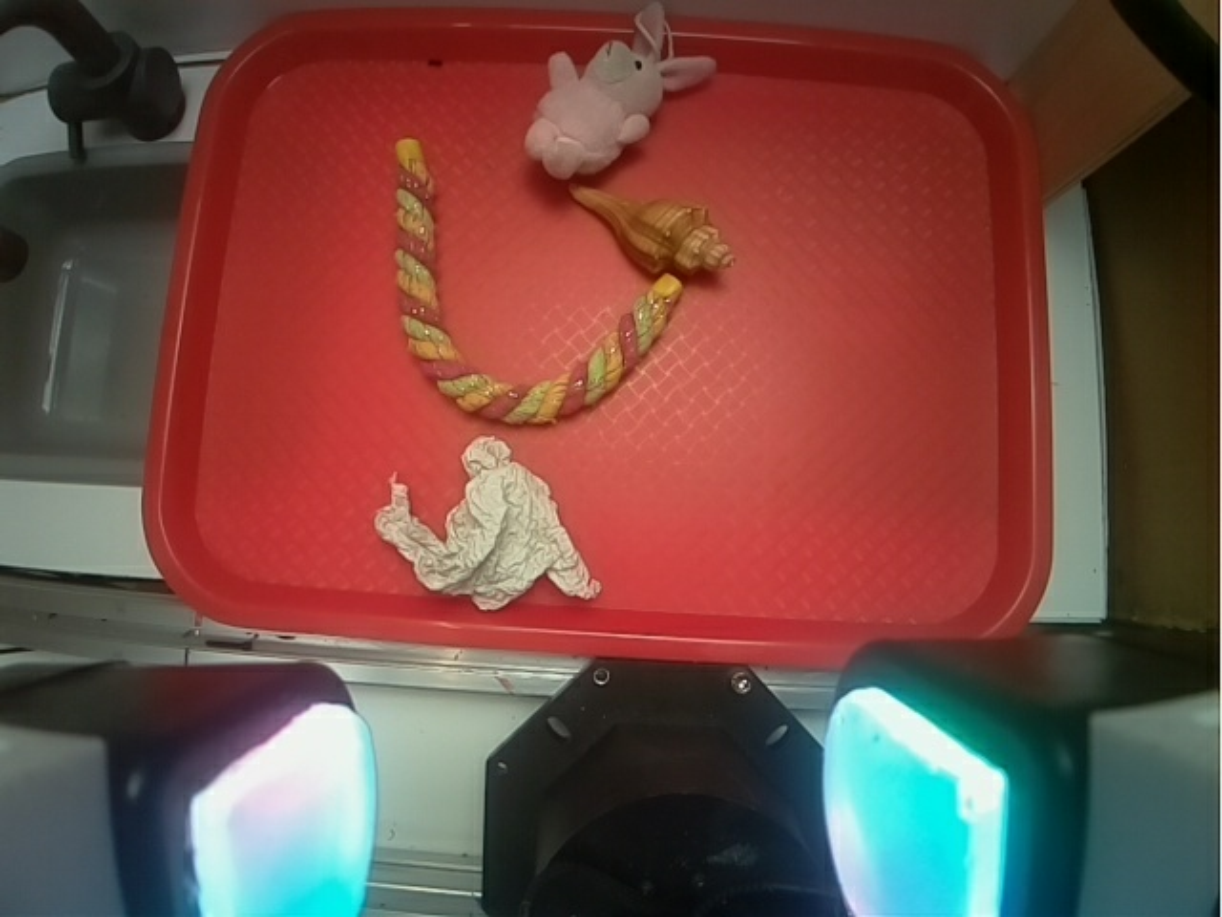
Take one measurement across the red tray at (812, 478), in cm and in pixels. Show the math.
True span: about 44.0 cm
Edges: (168, 311), (1047, 360)
Apparent span = sqrt((1047 - 168)^2 + (360 - 311)^2) = 880 px
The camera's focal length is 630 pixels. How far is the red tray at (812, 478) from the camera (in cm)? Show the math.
Depth = focal length * true span / apparent span = 630 * 44.0 / 880 = 31.5 cm
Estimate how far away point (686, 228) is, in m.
0.30
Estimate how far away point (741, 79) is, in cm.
32.5
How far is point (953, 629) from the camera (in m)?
0.30
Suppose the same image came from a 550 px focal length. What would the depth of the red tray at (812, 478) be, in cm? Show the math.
Depth = focal length * true span / apparent span = 550 * 44.0 / 880 = 27.5 cm
